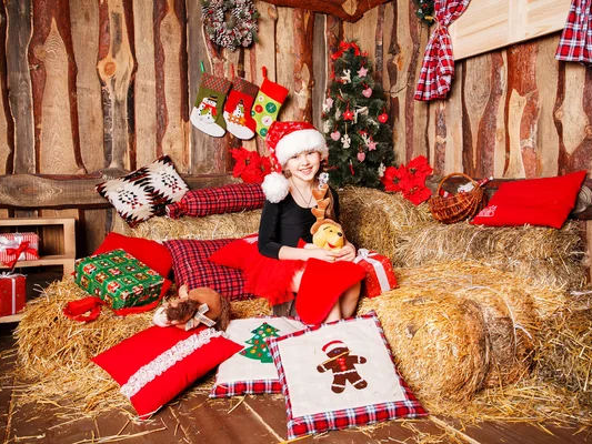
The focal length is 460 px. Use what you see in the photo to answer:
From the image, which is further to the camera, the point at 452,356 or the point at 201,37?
the point at 201,37

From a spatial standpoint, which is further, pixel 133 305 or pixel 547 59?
pixel 547 59

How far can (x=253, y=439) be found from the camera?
5.70 feet

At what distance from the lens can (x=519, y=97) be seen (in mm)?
3260

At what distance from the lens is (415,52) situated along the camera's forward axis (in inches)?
164

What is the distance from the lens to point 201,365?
2097mm

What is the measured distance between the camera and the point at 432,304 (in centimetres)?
207

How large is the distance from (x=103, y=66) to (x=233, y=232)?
69.1 inches

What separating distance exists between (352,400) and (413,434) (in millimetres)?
255

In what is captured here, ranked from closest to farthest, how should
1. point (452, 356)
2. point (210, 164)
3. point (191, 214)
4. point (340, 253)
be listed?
1. point (452, 356)
2. point (340, 253)
3. point (191, 214)
4. point (210, 164)

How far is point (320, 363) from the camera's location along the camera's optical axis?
194cm

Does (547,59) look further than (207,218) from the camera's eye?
No

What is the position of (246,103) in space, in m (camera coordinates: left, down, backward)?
(0.46, -1.09, -4.30)

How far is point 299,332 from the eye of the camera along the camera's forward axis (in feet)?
6.86

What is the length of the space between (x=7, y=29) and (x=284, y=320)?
3.03 meters

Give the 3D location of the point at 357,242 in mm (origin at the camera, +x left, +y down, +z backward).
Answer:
(-475, 159, -3591)

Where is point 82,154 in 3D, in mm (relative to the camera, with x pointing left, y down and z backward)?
(1713, -540, -3779)

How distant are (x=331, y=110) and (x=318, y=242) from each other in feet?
7.63

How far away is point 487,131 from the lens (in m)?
3.56

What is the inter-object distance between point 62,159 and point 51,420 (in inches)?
93.3

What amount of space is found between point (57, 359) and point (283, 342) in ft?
3.85

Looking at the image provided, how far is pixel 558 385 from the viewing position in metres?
2.04

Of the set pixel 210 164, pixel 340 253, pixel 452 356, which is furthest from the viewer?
pixel 210 164
